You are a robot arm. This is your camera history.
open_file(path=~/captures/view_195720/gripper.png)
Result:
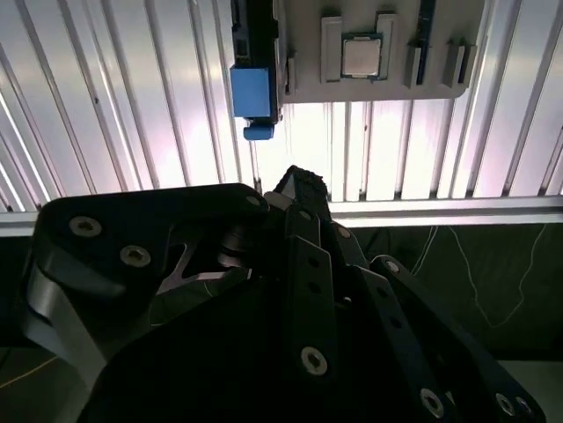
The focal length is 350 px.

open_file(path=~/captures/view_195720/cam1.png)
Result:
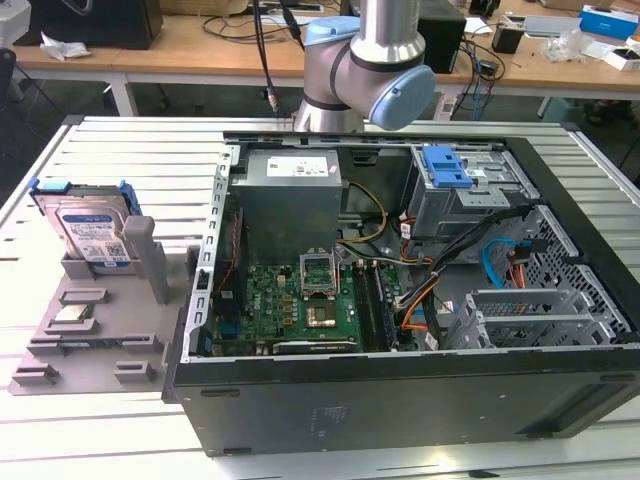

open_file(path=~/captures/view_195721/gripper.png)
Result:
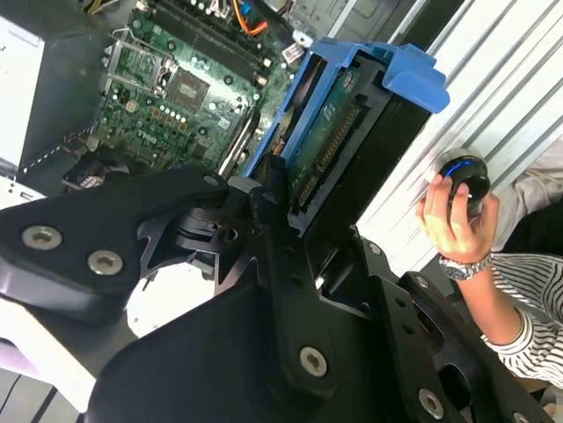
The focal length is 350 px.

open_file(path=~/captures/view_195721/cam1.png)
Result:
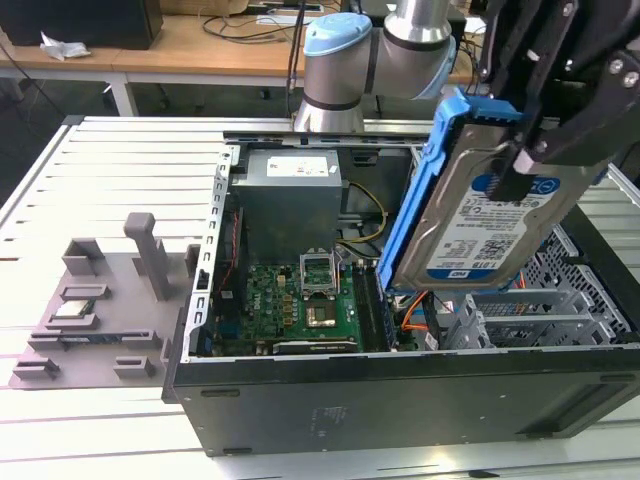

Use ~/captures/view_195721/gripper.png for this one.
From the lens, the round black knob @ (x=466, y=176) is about 44.4 centimeters away.
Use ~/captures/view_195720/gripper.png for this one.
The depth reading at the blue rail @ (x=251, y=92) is 19.1 centimeters.
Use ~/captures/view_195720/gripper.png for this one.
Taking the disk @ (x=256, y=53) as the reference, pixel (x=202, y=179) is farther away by 22.0 centimeters.
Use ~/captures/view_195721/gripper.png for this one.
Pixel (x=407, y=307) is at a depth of 9.2 centimeters.
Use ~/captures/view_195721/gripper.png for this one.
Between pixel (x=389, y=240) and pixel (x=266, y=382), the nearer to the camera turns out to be pixel (x=266, y=382).
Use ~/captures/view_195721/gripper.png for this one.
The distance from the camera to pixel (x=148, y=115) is 44.8 centimeters.
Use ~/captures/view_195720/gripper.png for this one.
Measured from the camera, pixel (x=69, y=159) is 39.8 centimeters away.
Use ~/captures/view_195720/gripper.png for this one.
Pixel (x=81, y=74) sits 34.8 centimeters from the camera.
